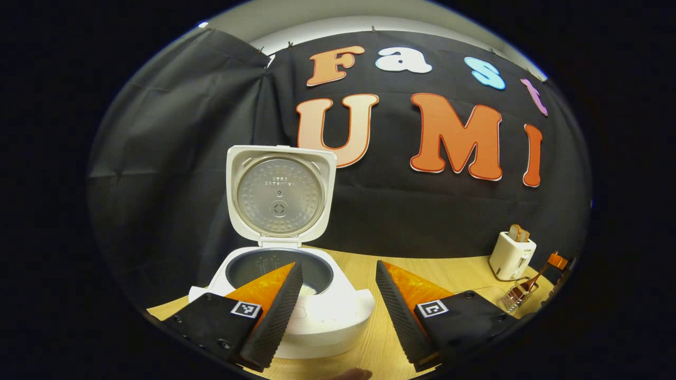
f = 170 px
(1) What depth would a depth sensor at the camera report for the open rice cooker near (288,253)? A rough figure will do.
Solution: 365 millimeters
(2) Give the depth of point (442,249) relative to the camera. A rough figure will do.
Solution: 542 millimeters
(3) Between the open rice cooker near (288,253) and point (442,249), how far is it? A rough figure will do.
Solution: 571 millimeters
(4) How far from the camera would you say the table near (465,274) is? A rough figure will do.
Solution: 422 millimeters
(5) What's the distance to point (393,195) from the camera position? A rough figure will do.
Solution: 544 millimeters
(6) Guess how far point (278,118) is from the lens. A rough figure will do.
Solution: 716 millimeters
